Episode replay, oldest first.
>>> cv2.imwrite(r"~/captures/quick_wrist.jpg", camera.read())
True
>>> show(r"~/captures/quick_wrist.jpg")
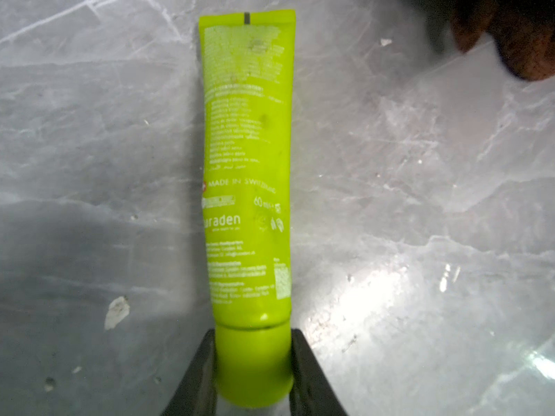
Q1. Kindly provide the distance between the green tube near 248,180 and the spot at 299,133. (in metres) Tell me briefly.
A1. Close to 0.044m.

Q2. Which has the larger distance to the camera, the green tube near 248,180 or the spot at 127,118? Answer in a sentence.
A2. The spot at 127,118 lies farther out.

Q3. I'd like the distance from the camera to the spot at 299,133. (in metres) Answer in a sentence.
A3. The depth is 0.114m.

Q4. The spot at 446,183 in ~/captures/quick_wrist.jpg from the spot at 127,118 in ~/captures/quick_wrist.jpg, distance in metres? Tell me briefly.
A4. About 0.156m.

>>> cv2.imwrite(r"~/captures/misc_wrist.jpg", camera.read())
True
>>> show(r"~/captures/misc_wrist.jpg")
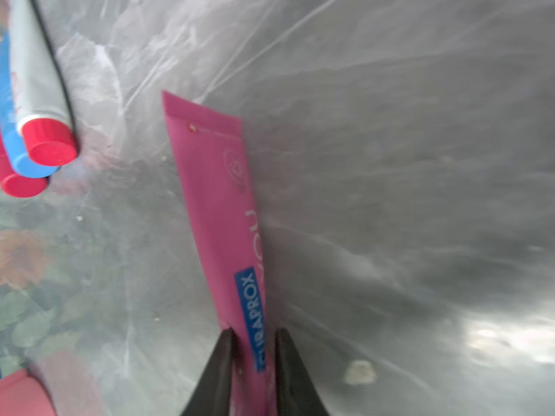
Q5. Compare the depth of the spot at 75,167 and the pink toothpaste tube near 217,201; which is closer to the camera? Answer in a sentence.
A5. Pretty sure it's the pink toothpaste tube near 217,201.

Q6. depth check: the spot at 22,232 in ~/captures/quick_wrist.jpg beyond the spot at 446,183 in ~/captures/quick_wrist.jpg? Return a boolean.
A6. False

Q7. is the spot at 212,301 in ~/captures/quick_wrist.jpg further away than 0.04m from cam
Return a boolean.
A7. True

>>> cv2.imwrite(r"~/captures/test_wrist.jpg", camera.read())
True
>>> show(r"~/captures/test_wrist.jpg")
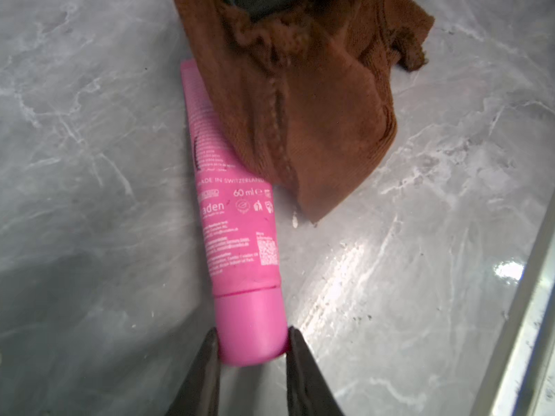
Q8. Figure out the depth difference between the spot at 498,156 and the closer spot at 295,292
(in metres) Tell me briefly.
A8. by 0.050m

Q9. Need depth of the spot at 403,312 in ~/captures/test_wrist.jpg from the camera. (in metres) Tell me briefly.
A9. Approximately 0.130m.

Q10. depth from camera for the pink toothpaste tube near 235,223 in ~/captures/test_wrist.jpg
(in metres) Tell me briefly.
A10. 0.099m.

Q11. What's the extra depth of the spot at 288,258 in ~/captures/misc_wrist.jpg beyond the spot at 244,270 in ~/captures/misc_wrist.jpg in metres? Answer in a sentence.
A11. My estimate is 0.023m.

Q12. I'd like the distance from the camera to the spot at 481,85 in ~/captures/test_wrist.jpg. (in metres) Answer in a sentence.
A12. Its depth is about 0.183m.

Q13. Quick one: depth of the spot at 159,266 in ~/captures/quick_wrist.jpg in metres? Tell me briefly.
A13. Depth: 0.098m.

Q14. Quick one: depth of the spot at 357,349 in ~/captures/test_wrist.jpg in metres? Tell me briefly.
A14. Roughly 0.120m.

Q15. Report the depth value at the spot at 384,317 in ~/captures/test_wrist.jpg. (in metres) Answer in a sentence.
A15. The spot at 384,317 in ~/captures/test_wrist.jpg sits about 0.127m away.

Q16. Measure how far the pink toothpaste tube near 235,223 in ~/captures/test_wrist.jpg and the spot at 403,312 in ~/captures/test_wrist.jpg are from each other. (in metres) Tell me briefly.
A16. Just about 0.102m.

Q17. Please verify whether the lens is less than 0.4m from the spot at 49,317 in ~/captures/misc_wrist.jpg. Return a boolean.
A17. True

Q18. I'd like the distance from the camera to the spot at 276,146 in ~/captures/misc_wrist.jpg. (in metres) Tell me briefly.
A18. 0.103m, roughly.

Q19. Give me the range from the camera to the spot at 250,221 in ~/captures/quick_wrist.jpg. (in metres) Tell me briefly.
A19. About 0.082m from the camera.

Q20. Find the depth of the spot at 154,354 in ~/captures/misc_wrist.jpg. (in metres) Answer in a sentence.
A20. It's 0.149m away.

